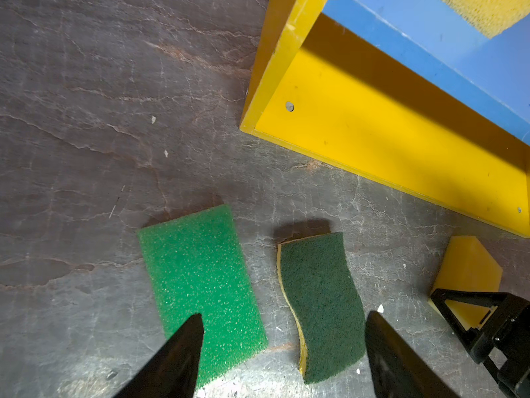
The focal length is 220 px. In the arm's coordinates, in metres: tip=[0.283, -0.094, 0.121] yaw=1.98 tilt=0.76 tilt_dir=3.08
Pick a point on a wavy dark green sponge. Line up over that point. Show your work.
Wavy dark green sponge: at (323, 303)
Spot straight below the gripper: (239, 287)
Offset right in the image ≈ 0.073 m
Offset up in the image ≈ -0.018 m
Image right, in the arm's axes = (cos(yaw), sin(yaw)) = (cos(1.98), sin(1.98)) = (-0.398, 0.917)
Image up, in the arm's axes = (-sin(yaw), cos(yaw)) = (-0.917, -0.398)
Move = offset right × image right + offset up × image up = 0.073 × (-0.398, 0.917) + (-0.018) × (-0.917, -0.398) = (-0.013, 0.074) m
Target = tip + move = (0.283, -0.094) + (-0.013, 0.074) = (0.270, -0.020) m
Length of the move = √((-0.013)² + 0.074²) = 0.075 m
Lined up before the move (within 0.02 m)? 0.075 ≥ 0.02, so no
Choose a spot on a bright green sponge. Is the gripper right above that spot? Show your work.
Bright green sponge: at (202, 286)
Spot straight below the gripper: (239, 287)
Offset right in the image ≈ -0.027 m
Offset up in the image ≈ 0.002 m
Image right, in the arm's axes = (cos(yaw), sin(yaw)) = (cos(1.98), sin(1.98)) = (-0.398, 0.917)
Image up, in the arm's axes = (-sin(yaw), cos(yaw)) = (-0.917, -0.398)
Move = offset right × image right + offset up × image up = -0.027 × (-0.398, 0.917) + 0.002 × (-0.917, -0.398) = (0.009, -0.026) m
Target = tip + move = (0.283, -0.094) + (0.009, -0.026) = (0.292, -0.120) m
Length of the move = √(0.009² + (-0.026)²) = 0.028 m
Lined up (within 0.02 m)? 0.028 ≥ 0.02, so no
